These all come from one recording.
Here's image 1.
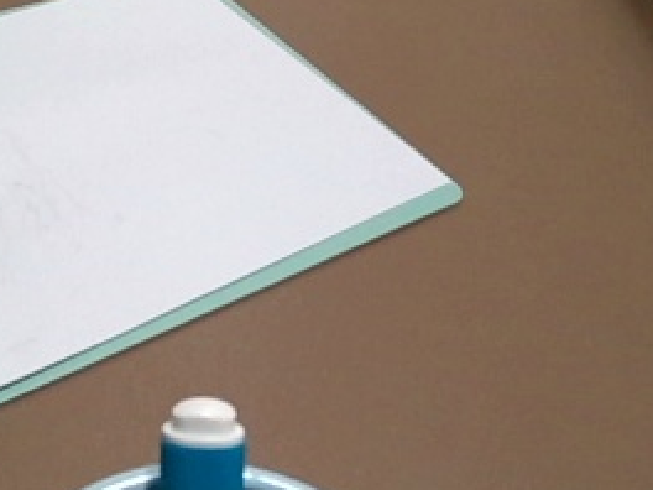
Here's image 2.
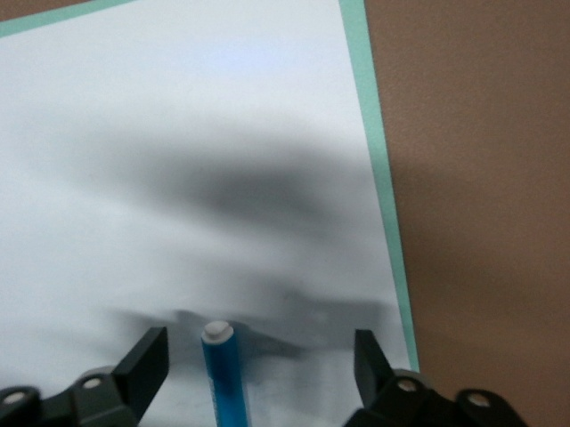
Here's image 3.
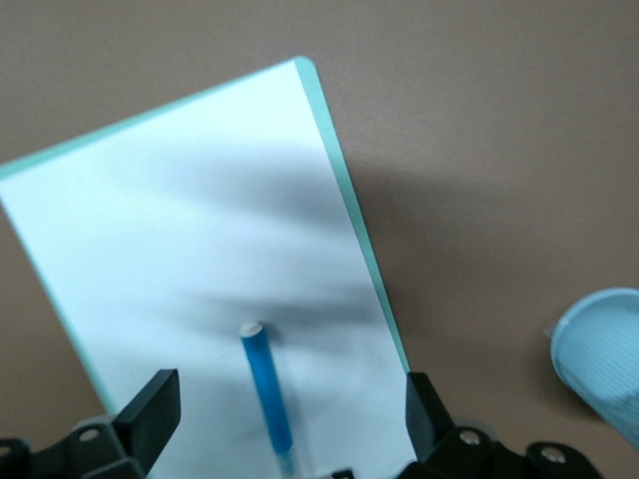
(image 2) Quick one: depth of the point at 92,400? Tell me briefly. I'd estimate 3.9in.
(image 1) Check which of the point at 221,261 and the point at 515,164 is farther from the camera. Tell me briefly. It's the point at 515,164.
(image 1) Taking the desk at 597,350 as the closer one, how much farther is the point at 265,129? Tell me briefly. Just about 2.3in.
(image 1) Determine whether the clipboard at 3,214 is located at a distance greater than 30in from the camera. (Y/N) N.
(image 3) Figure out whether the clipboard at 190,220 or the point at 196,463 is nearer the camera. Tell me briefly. Closer: the clipboard at 190,220
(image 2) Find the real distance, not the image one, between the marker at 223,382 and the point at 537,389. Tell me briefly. About 6.4in.
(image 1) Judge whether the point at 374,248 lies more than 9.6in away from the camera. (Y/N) Y.
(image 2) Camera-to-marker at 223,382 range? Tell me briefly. 6.4in or so.
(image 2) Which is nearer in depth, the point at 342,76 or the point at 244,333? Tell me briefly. The point at 342,76 is closer.
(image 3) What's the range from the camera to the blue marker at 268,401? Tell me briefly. Close to 10.3in.
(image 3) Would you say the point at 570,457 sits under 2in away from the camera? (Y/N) N.
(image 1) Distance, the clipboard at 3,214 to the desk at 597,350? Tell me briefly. About 9.2in.
